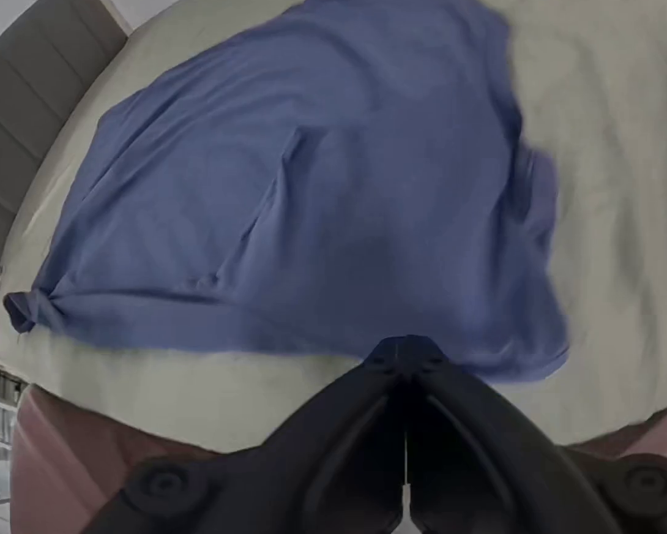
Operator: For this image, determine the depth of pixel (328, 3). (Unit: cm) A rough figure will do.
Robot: 39 centimetres
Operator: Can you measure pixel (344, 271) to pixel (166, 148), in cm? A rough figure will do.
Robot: 30 centimetres
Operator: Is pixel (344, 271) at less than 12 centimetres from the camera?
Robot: No
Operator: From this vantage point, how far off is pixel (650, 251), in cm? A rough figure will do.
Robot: 14 centimetres
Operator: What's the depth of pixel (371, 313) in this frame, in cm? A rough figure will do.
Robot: 20 centimetres
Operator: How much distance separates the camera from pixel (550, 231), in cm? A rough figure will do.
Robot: 17 centimetres
